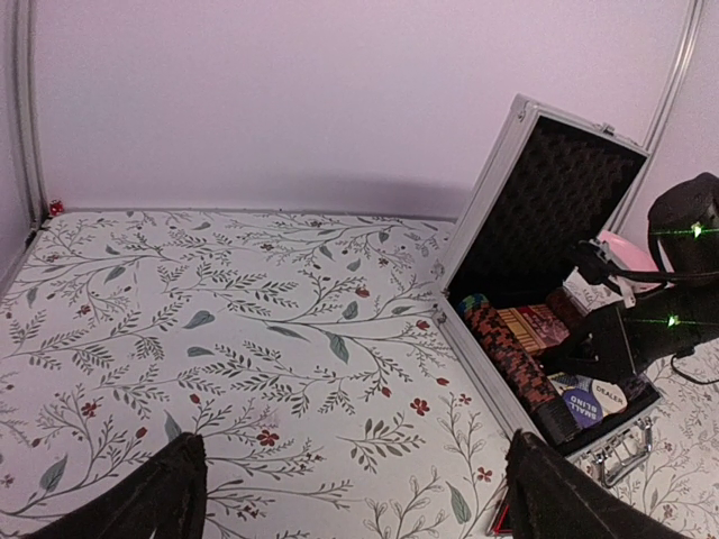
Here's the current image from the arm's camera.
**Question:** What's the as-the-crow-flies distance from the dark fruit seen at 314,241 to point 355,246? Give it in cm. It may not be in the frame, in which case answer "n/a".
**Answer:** n/a

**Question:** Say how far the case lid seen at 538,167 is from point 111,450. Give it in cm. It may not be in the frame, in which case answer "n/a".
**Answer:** Approximately 40.6 cm

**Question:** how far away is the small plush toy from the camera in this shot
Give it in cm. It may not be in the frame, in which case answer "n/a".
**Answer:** n/a

